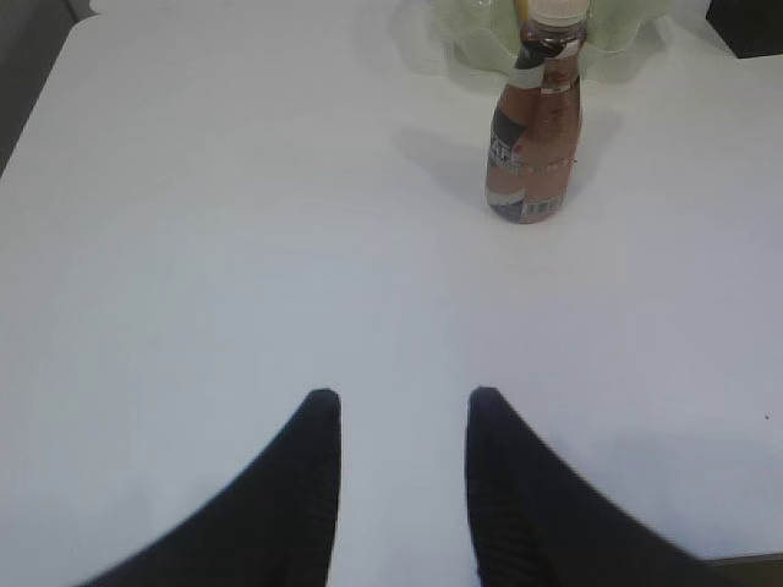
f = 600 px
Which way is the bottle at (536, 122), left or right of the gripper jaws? Right.
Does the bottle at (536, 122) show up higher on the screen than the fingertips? Yes.
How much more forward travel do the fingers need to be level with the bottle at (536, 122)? 28 centimetres.
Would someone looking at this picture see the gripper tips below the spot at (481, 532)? No.
